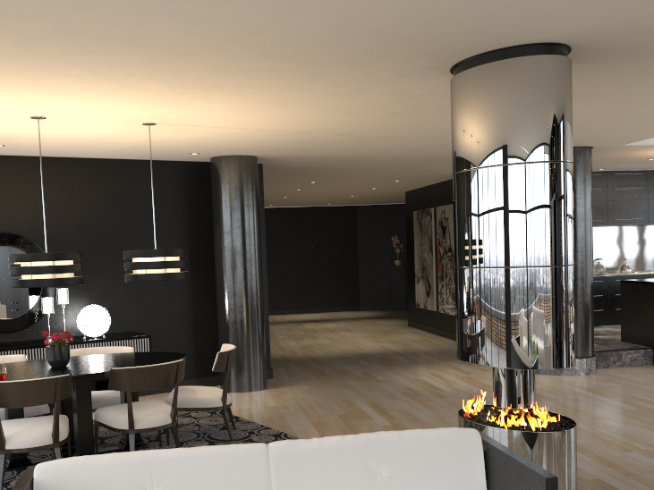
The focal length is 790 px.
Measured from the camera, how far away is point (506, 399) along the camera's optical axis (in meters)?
4.80

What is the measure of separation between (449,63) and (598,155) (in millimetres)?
6250

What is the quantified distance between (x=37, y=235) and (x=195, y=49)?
4.89m

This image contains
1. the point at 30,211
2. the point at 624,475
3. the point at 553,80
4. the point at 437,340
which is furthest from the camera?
the point at 437,340

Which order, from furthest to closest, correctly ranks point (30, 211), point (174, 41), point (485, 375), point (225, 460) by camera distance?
point (485, 375) → point (30, 211) → point (174, 41) → point (225, 460)

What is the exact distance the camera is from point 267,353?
10017 millimetres

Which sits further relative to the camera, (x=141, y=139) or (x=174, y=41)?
(x=141, y=139)

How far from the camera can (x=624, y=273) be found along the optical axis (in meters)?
13.1

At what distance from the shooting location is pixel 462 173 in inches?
192

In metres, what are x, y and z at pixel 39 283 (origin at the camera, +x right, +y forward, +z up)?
(-2.18, 5.98, -0.29)

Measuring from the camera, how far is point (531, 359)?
4508 millimetres

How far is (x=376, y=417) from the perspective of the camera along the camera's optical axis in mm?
7496

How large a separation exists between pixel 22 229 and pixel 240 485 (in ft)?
19.9

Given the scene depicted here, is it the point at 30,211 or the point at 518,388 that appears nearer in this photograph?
the point at 518,388

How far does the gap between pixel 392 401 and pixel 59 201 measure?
4.21 meters

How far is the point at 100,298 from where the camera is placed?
889 cm

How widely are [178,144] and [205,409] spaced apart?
2.85 metres

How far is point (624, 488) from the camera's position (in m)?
5.05

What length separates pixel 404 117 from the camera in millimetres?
6905

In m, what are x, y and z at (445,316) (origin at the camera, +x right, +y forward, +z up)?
(2.09, 13.80, -1.25)

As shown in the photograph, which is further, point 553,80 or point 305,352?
point 305,352

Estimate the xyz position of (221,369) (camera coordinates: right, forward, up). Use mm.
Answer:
(-891, 6607, -1054)

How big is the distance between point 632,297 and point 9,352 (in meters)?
7.71
